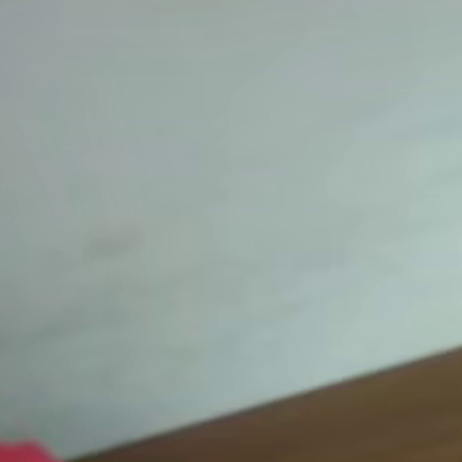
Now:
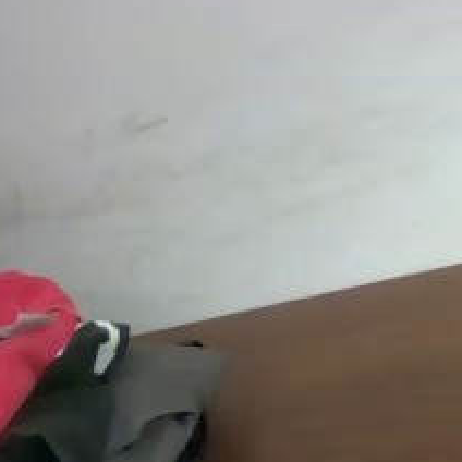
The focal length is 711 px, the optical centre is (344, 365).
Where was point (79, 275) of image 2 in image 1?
[52, 393]
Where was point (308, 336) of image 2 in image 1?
[300, 451]
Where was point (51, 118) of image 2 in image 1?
[15, 242]
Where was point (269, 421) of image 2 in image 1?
out of view
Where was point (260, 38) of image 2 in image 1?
[237, 149]
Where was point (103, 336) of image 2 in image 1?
out of view
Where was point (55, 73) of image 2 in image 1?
[17, 196]
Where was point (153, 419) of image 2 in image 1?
out of view
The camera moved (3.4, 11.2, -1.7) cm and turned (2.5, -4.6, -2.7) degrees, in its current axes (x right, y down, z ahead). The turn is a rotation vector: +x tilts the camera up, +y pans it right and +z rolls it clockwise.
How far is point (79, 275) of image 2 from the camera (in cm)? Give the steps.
Same point in image 1: (52, 393)
Lens distortion: small
With the camera's turn undone = (52, 393) rotated by (-2.5, 4.6, 2.7) degrees = (114, 411)
Disparity in y = 411 - 275 = 136 px
Pixels from centre = 411 - 365 = 46 px
Depth = (focal length × move down - pixels from centre × move ahead) / disparity = (711 × 11.2 - 46 × (-1.7)) / 136 = (7963.2 - (-78.2)) / 136 = 8041.4 / 136 = 59.1 cm
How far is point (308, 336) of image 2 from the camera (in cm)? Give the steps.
Same point in image 1: (300, 451)
Lens distortion: small
With the camera's turn undone = (300, 451) rotated by (-2.5, 4.6, 2.7) degrees = (352, 482)
Disparity in y = 482 - 336 = 146 px
Pixels from centre = 482 - 365 = 117 px
Depth = (focal length × move down - pixels from centre × move ahead) / disparity = (711 × 11.2 - 117 × (-1.7)) / 146 = (7963.2 - (-198.9)) / 146 = 8162.1 / 146 = 55.9 cm
